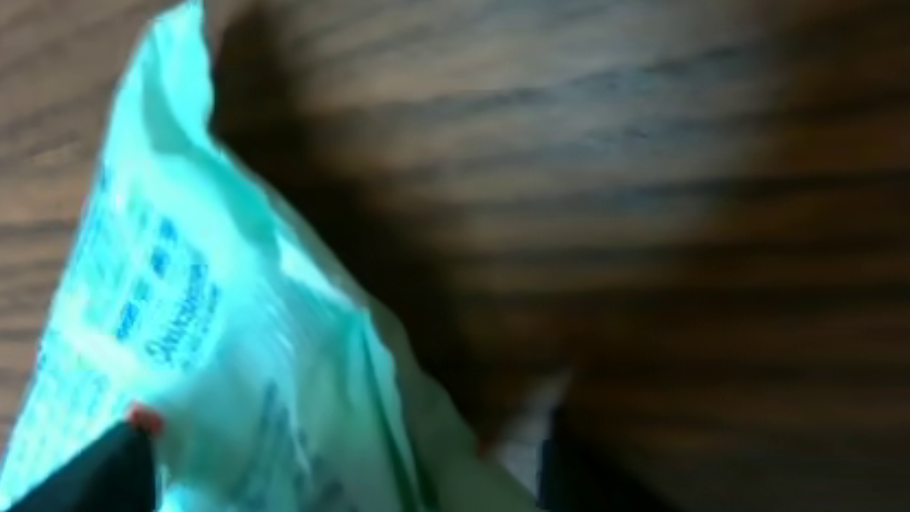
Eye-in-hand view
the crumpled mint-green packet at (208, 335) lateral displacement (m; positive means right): -0.018
